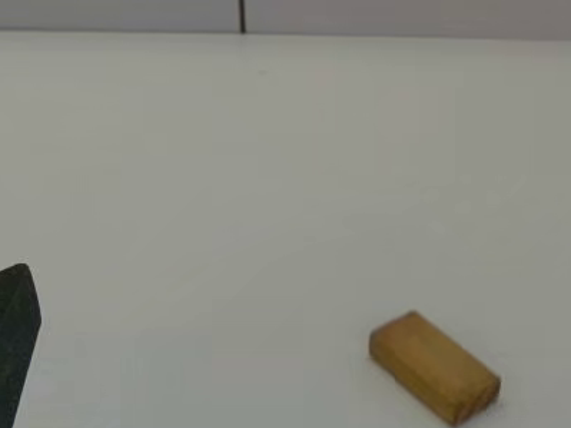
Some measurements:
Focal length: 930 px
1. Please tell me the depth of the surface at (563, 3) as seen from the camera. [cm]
Approx. 67 centimeters
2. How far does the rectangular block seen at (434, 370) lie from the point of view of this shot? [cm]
Approx. 40 centimeters
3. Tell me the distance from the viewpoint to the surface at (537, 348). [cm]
Approx. 43 centimeters
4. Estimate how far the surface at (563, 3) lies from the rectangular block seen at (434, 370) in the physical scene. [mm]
Approx. 369 millimeters
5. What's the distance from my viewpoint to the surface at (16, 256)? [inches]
Approx. 20 inches
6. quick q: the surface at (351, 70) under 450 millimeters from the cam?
No
